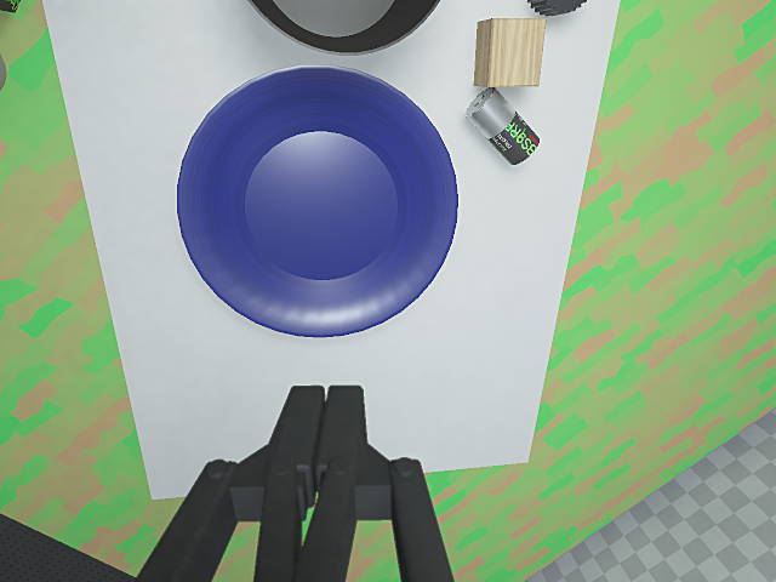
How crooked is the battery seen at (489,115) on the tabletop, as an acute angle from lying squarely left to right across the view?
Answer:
43°
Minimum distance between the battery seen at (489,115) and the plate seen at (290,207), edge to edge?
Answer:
23 mm
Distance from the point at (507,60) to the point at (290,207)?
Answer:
173 mm
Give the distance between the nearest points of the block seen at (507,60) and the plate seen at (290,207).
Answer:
40 mm
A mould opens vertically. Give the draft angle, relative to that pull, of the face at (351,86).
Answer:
68°
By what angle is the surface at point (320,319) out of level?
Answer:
22°
